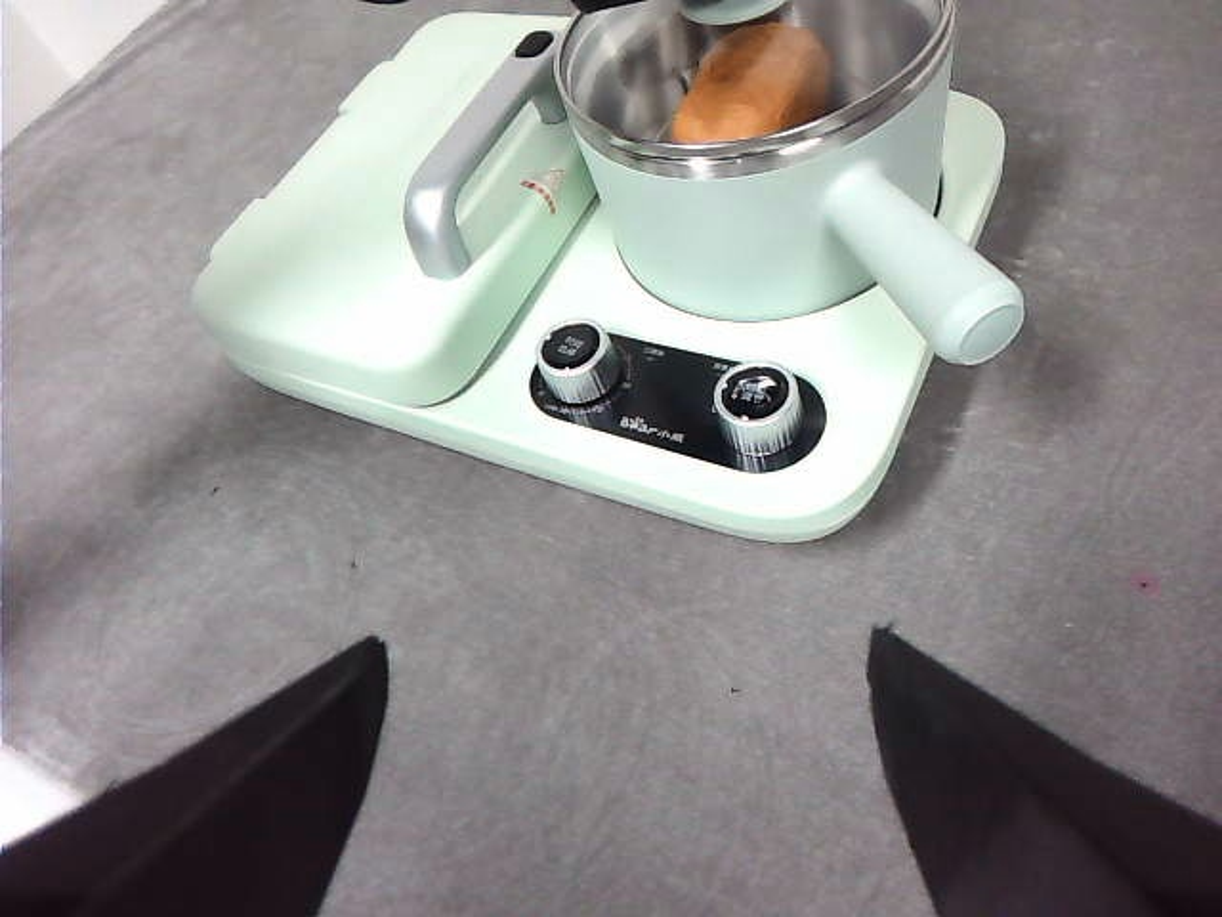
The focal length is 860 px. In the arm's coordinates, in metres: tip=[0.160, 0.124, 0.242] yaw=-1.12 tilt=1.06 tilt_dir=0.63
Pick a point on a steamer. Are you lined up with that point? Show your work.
Steamer: pixel (764, 213)
Where the gripper would land if lowered straight down: below the picture
Offset right in the picture ≈ 0.023 m
Offset up in the picture ≈ 0.217 m
Picture right, in the arm's axes = (cos(yaw), sin(yaw)) = (cos(-1.12), sin(-1.12)) = (0.436, -0.900)
Picture up, in the arm's axes = (-sin(yaw), cos(yaw)) = (0.900, 0.436)
Move = offset right * picture right + offset up * picture up = 0.023 * (0.436, -0.900) + 0.217 * (0.900, 0.436) = (0.205, 0.074) m
Goal = tip + move = (0.160, 0.124) + (0.205, 0.074) = (0.365, 0.198) m
Distance to move = sqrt(0.205^2 + 0.074^2) = 0.218 m
Lined up (within 0.02 m)? 0.218 >= 0.02, so no
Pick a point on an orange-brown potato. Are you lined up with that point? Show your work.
Orange-brown potato: pixel (757, 83)
Where the gripper would land if lowered straight down: below the picture
Offset right in the picture ≈ 0.027 m
Offset up in the picture ≈ 0.268 m
Picture right, in the arm's axes = (cos(yaw), sin(yaw)) = (cos(-1.12), sin(-1.12)) = (0.436, -0.900)
Picture up, in the arm's axes = (-sin(yaw), cos(yaw)) = (0.900, 0.436)
Move = offset right * picture right + offset up * picture up = 0.027 * (0.436, -0.900) + 0.268 * (0.900, 0.436) = (0.253, 0.093) m
Goal = tip + move = (0.160, 0.124) + (0.253, 0.093) = (0.413, 0.217) m
Distance to move = sqrt(0.253^2 + 0.093^2) = 0.270 m
Lined up (within 0.02 m)? 0.270 >= 0.02, so no
